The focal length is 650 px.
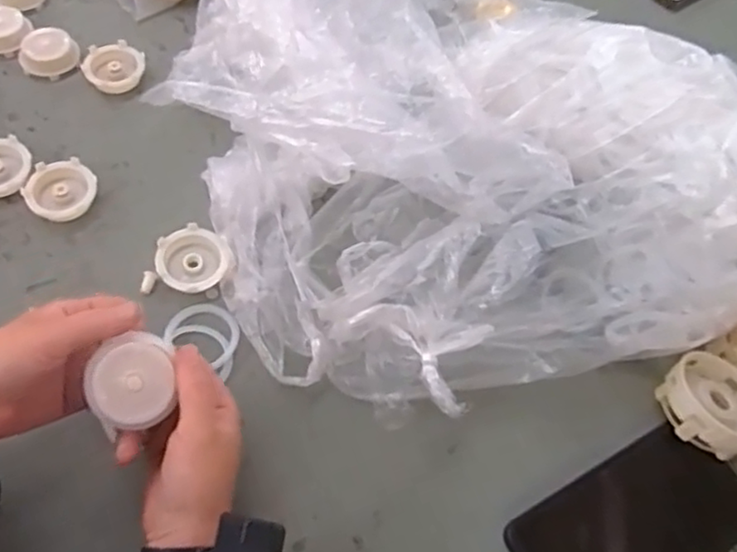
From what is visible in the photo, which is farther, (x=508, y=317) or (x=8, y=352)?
(x=508, y=317)

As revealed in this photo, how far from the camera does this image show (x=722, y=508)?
1.544 ft

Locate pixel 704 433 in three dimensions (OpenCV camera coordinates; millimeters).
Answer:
(218, 102, 473)

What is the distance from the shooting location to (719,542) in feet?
1.516

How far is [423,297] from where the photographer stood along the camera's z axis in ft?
1.423

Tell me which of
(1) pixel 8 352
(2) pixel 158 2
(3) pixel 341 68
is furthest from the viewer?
(2) pixel 158 2

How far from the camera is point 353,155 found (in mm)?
439

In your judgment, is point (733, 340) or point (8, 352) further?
point (733, 340)

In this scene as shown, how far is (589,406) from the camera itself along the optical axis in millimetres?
495

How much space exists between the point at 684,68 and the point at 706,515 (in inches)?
12.84

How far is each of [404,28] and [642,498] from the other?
0.361 meters

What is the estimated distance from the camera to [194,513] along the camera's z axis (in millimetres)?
355

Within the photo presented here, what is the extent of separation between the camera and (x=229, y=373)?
46.0cm

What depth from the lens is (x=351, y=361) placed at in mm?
472

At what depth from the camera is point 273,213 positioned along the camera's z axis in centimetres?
51.5

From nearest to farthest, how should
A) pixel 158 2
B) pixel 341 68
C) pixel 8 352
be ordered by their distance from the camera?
1. pixel 8 352
2. pixel 341 68
3. pixel 158 2

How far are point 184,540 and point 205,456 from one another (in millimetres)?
45

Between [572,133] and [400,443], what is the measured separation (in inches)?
11.00

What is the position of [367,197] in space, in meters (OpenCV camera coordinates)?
(-0.002, -0.062, 0.508)

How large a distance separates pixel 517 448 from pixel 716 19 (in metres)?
0.572

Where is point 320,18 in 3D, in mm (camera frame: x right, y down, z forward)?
(-35, -185, 455)

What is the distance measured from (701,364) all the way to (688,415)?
57 millimetres
